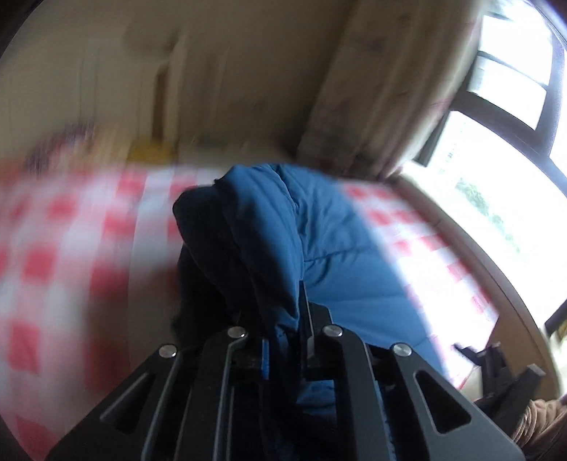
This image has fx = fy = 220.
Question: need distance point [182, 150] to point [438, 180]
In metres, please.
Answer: ~1.189 metres

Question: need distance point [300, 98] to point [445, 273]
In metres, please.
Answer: ~1.085 metres

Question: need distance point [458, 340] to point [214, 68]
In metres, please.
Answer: ~1.260 metres

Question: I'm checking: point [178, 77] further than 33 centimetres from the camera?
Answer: yes

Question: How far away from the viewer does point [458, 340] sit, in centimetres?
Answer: ~29.7 centimetres

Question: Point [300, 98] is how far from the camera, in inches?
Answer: ~42.3 inches

